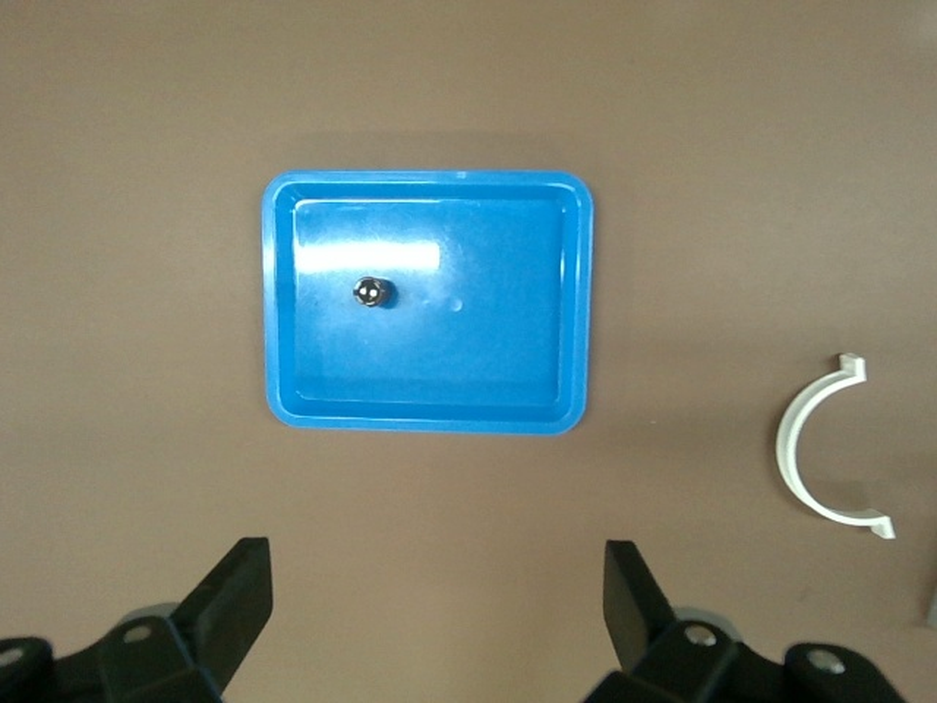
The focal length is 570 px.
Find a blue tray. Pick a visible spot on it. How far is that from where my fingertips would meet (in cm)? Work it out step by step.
Where the fingertips would meet: pixel (437, 572), depth ≈ 16.4 cm
Blue tray: pixel (476, 257), depth ≈ 59.7 cm
Ahead = object depth - fingertip depth = 59.7 - 16.4 = 43.3 cm
Right of the fingertips ≈ 1.4 cm
Down from the fingertips ≈ -16.8 cm
Total distance = √(ahead² + right² + down²) = √(43.3² + 1.4² + (-16.8)²) = 46.5 cm
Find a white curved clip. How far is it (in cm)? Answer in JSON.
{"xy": [851, 374], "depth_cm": 57.2}
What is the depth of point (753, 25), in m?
0.556
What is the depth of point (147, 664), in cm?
9.5
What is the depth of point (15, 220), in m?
0.614
